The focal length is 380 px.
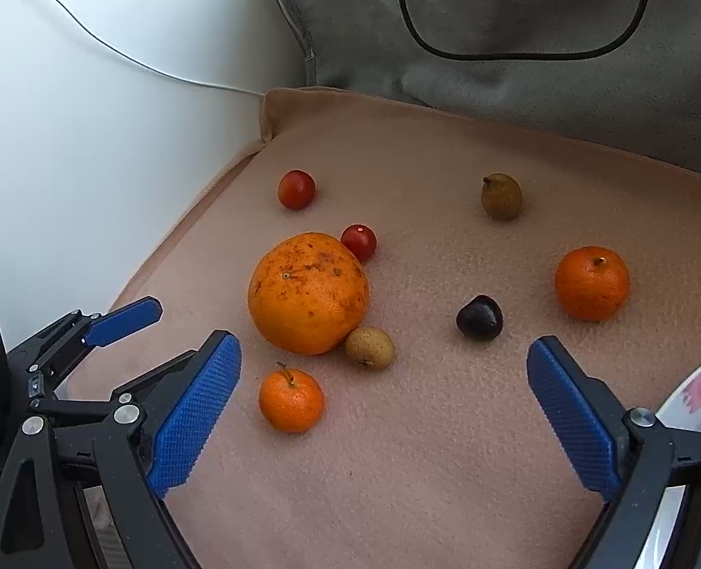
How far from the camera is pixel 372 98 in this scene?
319 mm

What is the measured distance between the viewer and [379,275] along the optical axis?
0.246 meters

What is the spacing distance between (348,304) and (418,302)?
1.75 inches

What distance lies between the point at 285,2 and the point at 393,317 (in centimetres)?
32.1

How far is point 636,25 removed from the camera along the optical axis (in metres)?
0.106

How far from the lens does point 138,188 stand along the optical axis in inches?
12.63

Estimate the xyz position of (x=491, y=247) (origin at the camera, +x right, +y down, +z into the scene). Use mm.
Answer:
(87, -22, 220)

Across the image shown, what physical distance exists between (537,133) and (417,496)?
9.78 inches

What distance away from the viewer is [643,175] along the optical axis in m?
0.182

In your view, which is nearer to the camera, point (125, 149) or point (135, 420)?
point (135, 420)

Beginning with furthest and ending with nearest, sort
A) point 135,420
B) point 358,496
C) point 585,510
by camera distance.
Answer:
point 358,496
point 585,510
point 135,420

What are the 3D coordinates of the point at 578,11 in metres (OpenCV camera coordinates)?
(0.125, -0.147, 0.137)

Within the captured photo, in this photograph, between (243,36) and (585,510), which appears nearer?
(585,510)

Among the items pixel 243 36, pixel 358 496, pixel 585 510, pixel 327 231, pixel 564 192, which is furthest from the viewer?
pixel 243 36

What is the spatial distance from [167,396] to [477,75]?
0.888 feet

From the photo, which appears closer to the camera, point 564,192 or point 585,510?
point 585,510

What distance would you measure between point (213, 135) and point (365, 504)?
0.355 meters

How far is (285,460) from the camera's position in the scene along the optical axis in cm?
20.2

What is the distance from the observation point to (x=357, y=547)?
0.523 ft

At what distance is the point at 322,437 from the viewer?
0.202m

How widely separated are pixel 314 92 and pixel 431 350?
27.6cm

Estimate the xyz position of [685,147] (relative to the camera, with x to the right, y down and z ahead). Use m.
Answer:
(0.196, -0.073, 0.143)

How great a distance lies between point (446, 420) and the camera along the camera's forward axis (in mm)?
181
